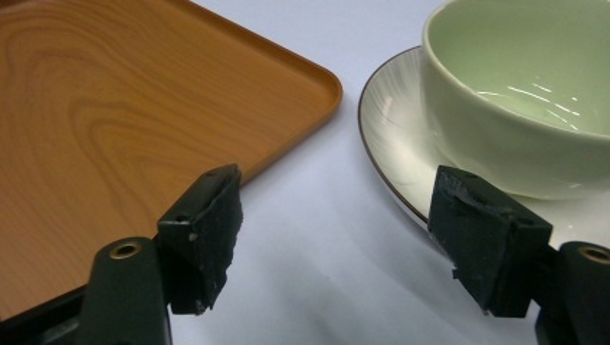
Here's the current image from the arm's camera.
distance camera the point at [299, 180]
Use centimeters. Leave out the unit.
18.2
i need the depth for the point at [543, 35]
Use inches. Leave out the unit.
7.1
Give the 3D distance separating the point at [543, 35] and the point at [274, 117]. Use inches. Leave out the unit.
6.6
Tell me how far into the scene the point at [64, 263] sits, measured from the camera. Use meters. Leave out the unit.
0.151
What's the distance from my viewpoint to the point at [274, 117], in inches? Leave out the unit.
8.4
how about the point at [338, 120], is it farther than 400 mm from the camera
No.
